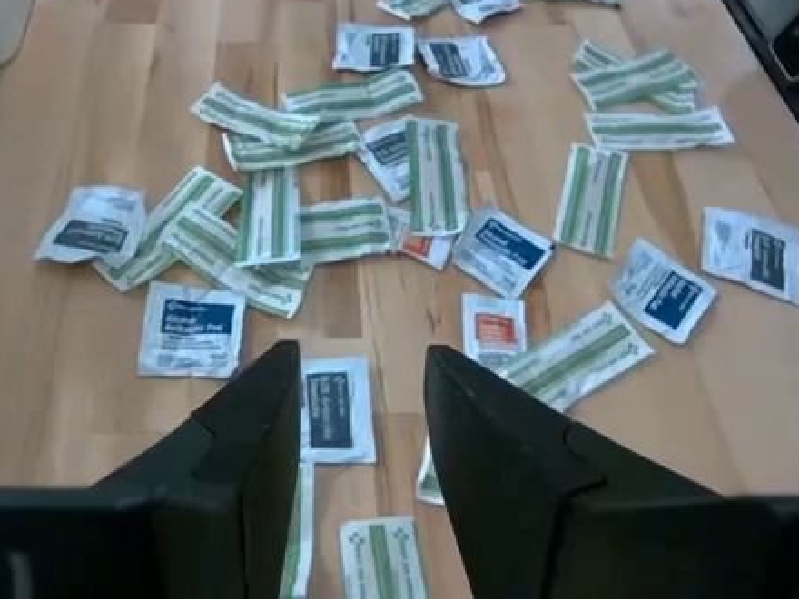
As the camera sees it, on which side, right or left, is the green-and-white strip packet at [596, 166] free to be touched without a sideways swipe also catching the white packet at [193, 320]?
Right
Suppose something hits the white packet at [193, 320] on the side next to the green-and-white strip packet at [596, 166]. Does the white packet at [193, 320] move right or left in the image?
Left
